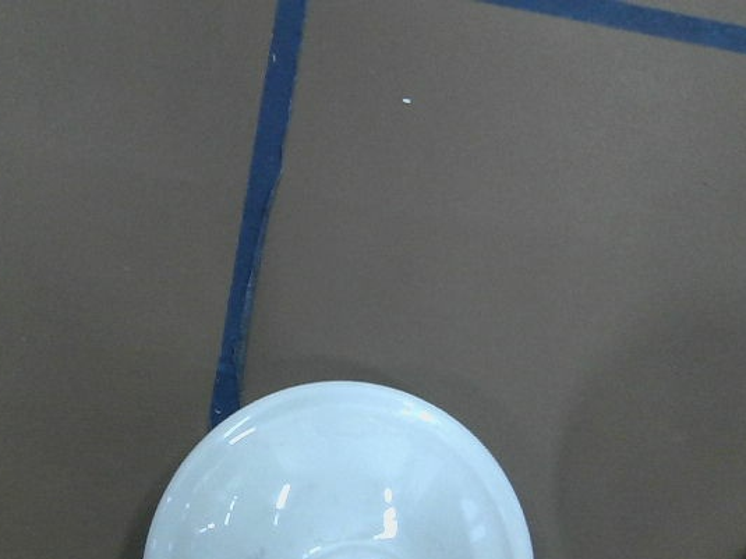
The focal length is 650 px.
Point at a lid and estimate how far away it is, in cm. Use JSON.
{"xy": [339, 529], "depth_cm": 18.7}
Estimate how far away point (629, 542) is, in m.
0.203
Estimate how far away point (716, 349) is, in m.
0.210
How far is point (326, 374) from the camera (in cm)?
20.1
